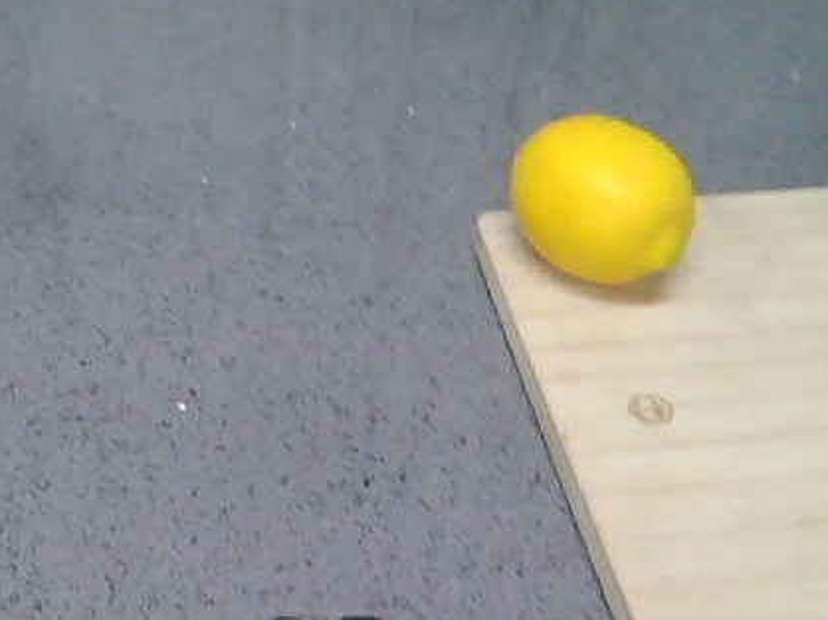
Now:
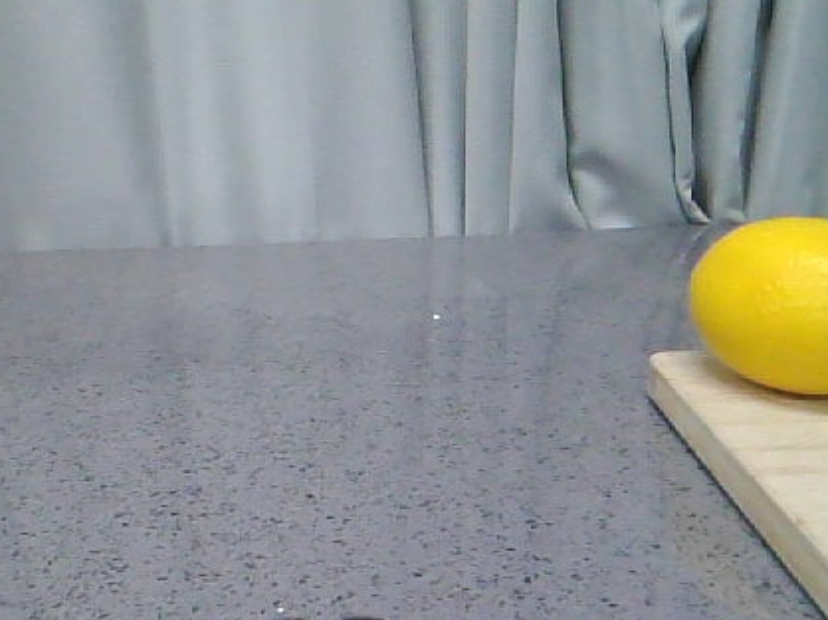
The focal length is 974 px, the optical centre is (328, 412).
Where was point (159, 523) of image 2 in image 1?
[68, 431]
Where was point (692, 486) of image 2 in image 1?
[497, 368]
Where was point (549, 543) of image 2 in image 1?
[384, 441]
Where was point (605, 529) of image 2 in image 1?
[427, 423]
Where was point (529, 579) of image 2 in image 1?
[368, 482]
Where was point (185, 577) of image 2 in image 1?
[99, 494]
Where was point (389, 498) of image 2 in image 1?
[258, 392]
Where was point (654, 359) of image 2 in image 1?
[480, 221]
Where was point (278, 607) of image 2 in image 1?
[178, 524]
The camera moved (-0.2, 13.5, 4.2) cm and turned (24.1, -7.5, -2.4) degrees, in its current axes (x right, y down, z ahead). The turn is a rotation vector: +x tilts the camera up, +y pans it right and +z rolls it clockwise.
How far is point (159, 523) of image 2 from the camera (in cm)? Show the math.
Match in image 1: (68, 431)
Lens distortion: small
Corrected for the turn = (68, 431) rotated by (-24.1, 7.5, 2.4) degrees = (174, 855)
Shift in y = 855 − 523 = 332 px
Pixels from centre = 855 − 412 = 443 px
Depth = (focal length × move down − pixels from centre × move ahead) / shift = (974 × 13.5 − 443 × 4.2) / 332 = (13149 − 1860.6) / 332 = 11288.4 / 332 = 34.0 cm
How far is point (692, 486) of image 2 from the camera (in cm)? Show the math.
Match in image 1: (497, 368)
Lens distortion: small
Corrected for the turn = (497, 368) rotated by (-24.1, 7.5, 2.4) degrees = (645, 814)
Shift in y = 814 − 486 = 328 px
Pixels from centre = 814 − 412 = 402 px
Depth = (focal length × move down − pixels from centre × move ahead) / shift = (974 × 13.5 − 402 × 4.2) / 328 = (13149 − 1688.4) / 328 = 11460.6 / 328 = 34.9 cm
